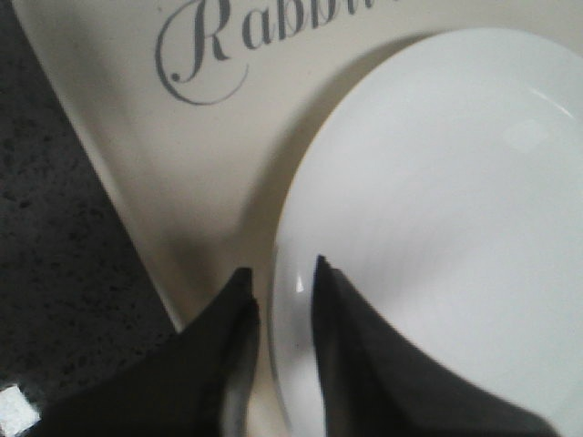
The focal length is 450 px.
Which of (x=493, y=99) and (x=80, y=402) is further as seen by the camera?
(x=493, y=99)

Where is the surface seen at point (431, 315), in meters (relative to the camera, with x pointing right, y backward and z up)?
(0.052, -0.167, -0.044)

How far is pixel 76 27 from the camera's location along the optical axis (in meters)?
0.131

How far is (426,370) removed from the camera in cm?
7.4

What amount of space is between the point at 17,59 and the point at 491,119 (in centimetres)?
16.6

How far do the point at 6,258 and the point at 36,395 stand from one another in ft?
0.129

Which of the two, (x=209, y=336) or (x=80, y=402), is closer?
(x=80, y=402)

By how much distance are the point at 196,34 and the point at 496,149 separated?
12.3cm

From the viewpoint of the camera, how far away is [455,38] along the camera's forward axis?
0.154 m

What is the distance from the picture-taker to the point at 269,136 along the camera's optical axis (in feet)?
0.484

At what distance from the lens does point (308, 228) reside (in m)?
0.146

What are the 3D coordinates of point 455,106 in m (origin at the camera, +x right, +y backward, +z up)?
(0.063, -0.173, 0.036)

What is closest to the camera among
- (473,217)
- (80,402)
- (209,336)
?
(80,402)

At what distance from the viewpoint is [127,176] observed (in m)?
0.132

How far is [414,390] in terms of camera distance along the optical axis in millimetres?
67

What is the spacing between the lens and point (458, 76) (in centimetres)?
16.8

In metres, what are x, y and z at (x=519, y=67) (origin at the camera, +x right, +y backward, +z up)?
(0.088, -0.175, 0.051)

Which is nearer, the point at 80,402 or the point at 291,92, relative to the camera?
the point at 80,402

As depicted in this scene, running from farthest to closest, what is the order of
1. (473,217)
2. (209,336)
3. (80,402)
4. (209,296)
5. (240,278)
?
(473,217), (209,296), (240,278), (209,336), (80,402)

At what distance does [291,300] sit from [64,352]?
2.62 inches

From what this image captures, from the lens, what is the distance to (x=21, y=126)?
12.7 cm

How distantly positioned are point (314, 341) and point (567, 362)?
12.6cm

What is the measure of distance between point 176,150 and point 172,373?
8.3 cm
